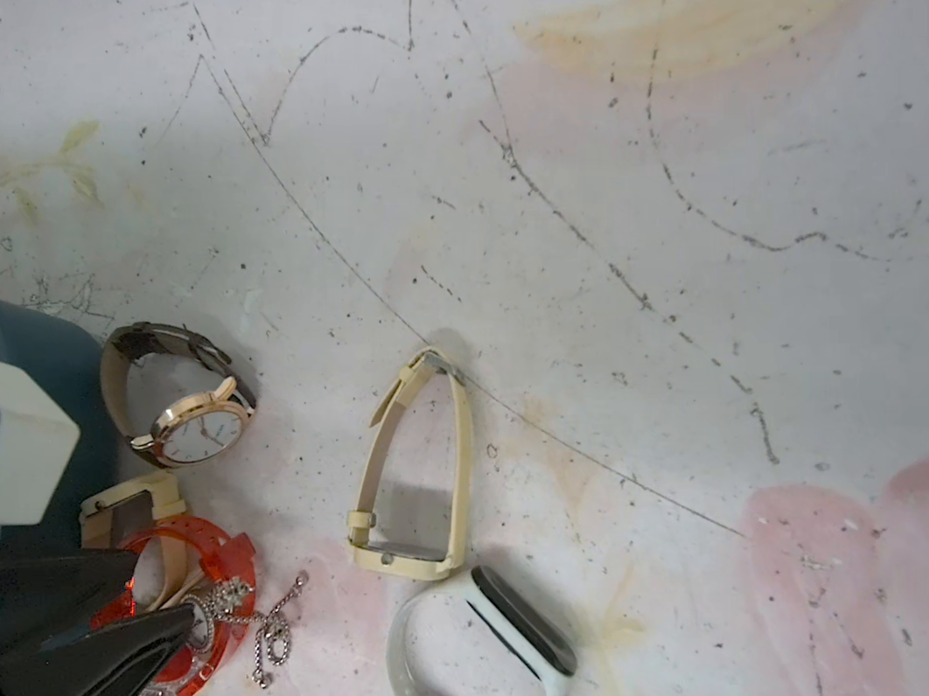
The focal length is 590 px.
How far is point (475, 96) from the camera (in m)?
0.223
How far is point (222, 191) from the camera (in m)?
0.266
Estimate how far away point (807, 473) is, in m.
0.184
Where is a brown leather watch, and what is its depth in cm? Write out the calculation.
Location: (202, 424)
Edge pixels: (130, 325), (214, 456)
Size in the image = sqrt((214 - 130)^2 + (456 - 325)^2) = 156 px
Actual size: about 6.7 cm
Distance from the camera = focal length * actual size / size in the image = 590 * 6.7 / 156 = 25.3 cm
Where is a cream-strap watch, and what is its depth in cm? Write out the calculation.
Location: (383, 555)
Edge pixels: (404, 576), (418, 353)
Size in the image = sqrt((418 - 404)^2 + (576 - 353)^2) = 223 px
Actual size: about 7.4 cm
Distance from the camera = focal length * actual size / size in the image = 590 * 7.4 / 223 = 19.6 cm
